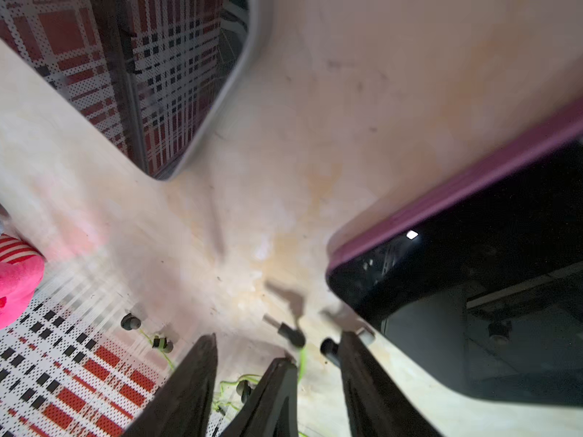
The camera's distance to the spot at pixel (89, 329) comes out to 665 millimetres.
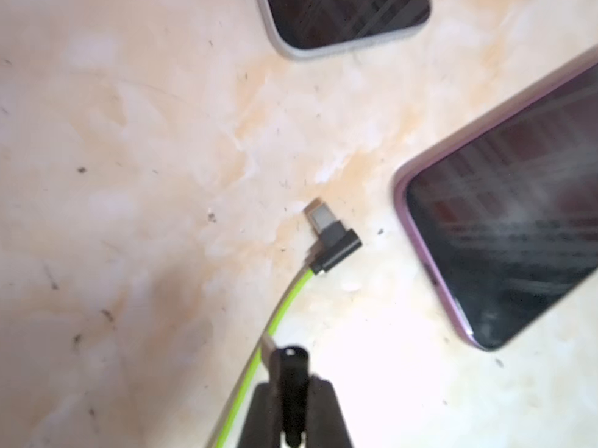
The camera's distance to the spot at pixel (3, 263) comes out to 128 millimetres.
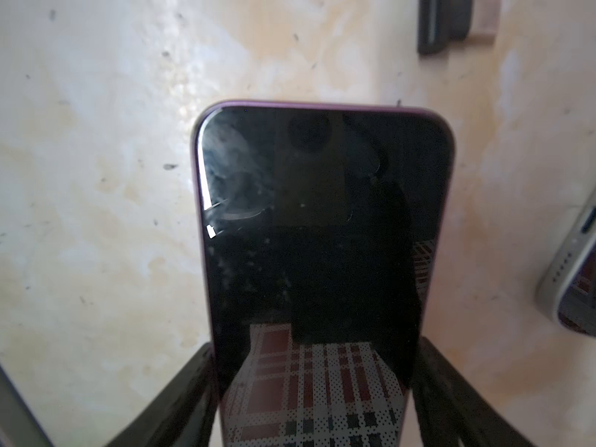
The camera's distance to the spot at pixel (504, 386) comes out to 108 millimetres.
